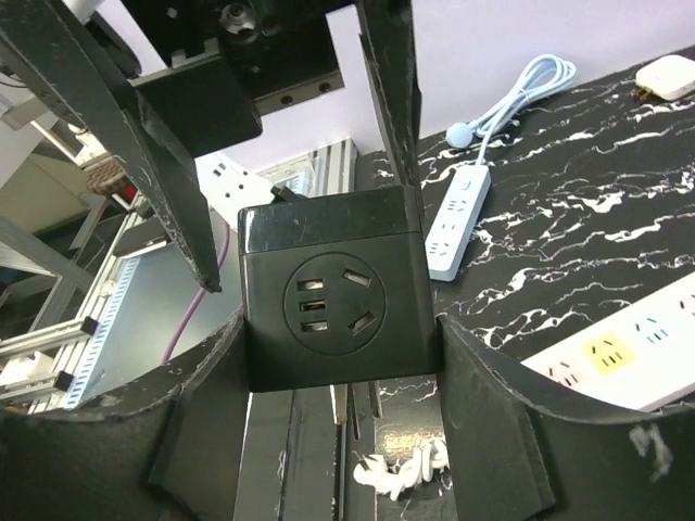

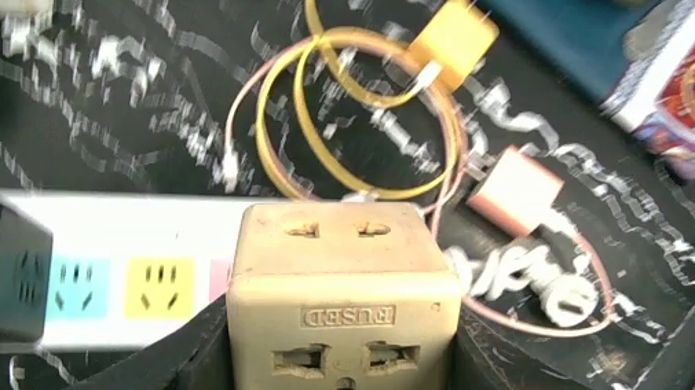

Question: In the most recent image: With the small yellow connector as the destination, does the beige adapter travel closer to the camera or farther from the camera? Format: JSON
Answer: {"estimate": "farther"}

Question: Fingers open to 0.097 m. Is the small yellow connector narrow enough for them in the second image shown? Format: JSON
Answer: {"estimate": true}

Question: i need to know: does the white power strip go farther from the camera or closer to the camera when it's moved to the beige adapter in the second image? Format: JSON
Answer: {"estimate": "closer"}

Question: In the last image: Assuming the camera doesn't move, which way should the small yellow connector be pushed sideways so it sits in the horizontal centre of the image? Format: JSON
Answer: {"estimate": "left"}

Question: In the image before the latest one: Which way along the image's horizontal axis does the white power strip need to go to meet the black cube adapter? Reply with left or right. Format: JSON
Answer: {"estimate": "left"}

